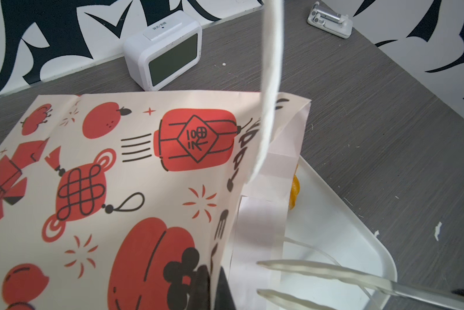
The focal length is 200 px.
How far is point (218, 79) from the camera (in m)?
0.388
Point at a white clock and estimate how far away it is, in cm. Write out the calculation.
Position in the image: (164, 54)
Endpoints: (129, 71), (201, 31)
Apparent span = √((201 - 129)² + (71 - 31)²) = 82 px
Physical span ≈ 14.1 cm
Depth = focal length · physical span / apparent span = 200 · 14.1 / 82 = 34.4 cm
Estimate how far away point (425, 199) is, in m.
0.336
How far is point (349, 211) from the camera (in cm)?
30.1
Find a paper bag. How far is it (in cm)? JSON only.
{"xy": [103, 187], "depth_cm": 14.8}
